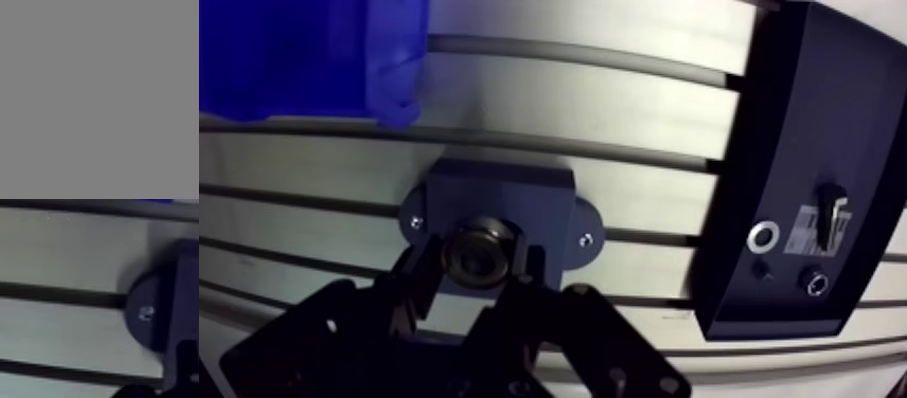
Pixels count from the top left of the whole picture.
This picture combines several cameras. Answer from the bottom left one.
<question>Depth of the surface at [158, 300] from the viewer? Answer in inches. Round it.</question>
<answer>About 9 inches</answer>
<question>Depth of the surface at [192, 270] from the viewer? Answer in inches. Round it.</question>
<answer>About 8 inches</answer>
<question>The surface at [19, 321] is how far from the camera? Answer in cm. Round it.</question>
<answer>About 25 centimeters</answer>
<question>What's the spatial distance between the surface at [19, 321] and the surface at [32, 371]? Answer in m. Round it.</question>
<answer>About 0.04 meters</answer>
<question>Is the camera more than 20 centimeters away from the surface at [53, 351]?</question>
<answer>Yep</answer>
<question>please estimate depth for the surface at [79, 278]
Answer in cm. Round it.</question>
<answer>About 23 centimeters</answer>
